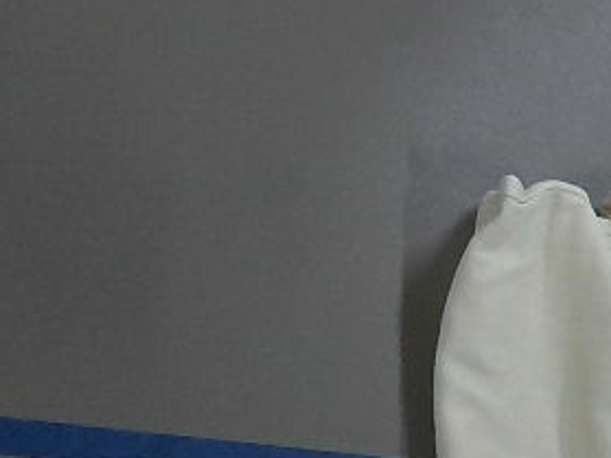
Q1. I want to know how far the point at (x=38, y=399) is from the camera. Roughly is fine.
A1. Maybe 30 centimeters.

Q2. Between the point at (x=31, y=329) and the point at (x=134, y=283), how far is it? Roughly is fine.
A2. It comes to 3 centimeters.

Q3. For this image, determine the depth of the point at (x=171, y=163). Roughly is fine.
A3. 33 centimeters, roughly.

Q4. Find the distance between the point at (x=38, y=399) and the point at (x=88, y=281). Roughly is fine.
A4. Roughly 4 centimeters.

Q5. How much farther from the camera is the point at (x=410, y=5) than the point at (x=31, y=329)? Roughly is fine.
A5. 6 centimeters.

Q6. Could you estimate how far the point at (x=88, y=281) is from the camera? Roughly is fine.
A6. 31 centimeters from the camera.

